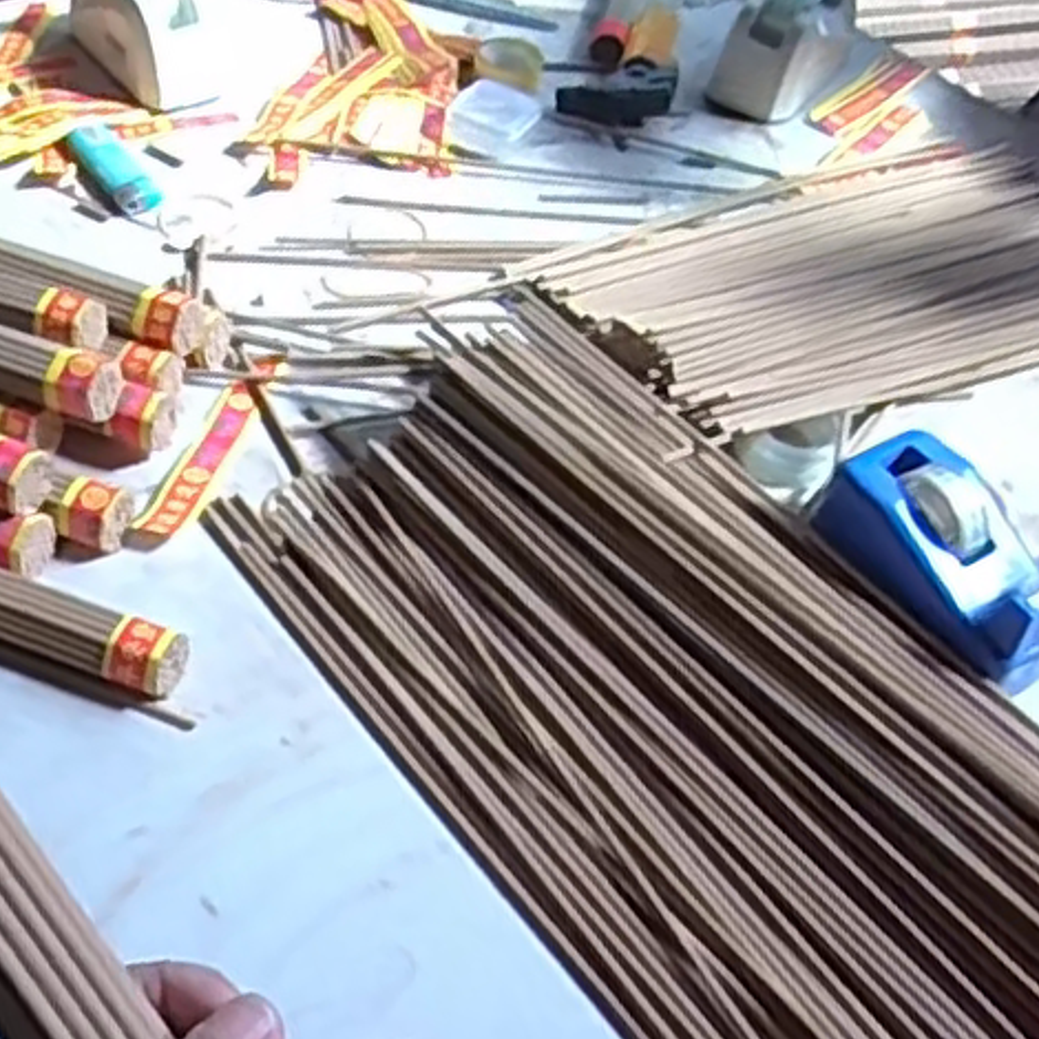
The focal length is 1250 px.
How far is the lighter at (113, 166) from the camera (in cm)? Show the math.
Opposite edges: (76, 128), (146, 213)
True size ≈ 5.9 cm
Size in the image = √((146 - 76)² + (213 - 128)²) = 110 px
Distance = focal length × true size / size in the image = 1250 × 5.9 / 110 = 67.0 cm
